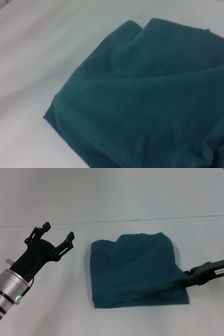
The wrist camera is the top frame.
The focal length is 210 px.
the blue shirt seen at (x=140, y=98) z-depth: 311 mm
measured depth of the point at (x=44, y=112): 375 mm
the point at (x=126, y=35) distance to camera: 411 mm
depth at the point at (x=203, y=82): 291 mm
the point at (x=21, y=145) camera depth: 346 mm
